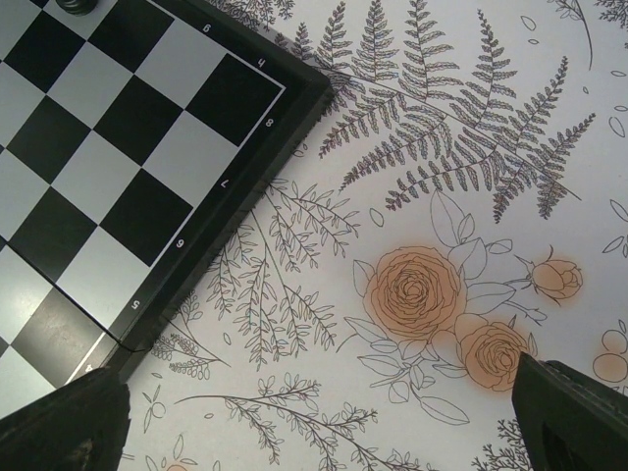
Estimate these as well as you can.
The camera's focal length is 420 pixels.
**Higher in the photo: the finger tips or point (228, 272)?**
Point (228, 272)

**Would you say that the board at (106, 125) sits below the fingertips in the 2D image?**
Nope

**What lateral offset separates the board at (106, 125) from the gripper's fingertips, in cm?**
Left by 10.2 centimeters

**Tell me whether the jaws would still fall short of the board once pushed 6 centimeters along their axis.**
Yep

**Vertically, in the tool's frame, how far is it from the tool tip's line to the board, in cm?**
Up by 3.7 centimeters

